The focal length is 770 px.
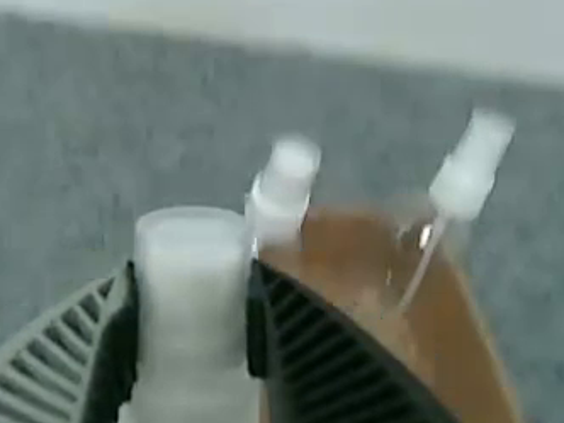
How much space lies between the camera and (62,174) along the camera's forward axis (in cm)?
49.1

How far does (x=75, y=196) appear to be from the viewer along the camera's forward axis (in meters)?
0.482

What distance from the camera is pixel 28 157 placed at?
48.9 cm

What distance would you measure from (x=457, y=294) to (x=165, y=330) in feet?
1.112

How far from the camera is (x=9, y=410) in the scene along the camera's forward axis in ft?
0.305

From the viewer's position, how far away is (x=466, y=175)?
1.277 feet

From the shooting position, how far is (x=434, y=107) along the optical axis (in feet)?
2.121

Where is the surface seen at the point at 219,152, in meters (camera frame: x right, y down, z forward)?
(-0.045, -0.043, 0.554)

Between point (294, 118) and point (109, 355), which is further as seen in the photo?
point (294, 118)

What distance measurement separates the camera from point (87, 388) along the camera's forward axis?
0.320 ft

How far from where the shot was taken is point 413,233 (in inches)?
17.99

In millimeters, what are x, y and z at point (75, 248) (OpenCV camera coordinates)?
(-124, 22, 455)

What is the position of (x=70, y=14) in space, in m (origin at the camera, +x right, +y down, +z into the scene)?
(-0.173, -0.162, 0.616)

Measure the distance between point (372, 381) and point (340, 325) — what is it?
0.042 feet

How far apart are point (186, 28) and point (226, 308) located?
55.1cm

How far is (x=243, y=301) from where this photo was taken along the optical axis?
0.430 ft

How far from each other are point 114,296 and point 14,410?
1.16 inches

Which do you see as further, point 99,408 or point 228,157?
point 228,157

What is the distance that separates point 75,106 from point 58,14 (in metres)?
0.123

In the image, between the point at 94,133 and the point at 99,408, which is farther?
the point at 94,133

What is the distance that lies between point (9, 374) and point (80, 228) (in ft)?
1.247
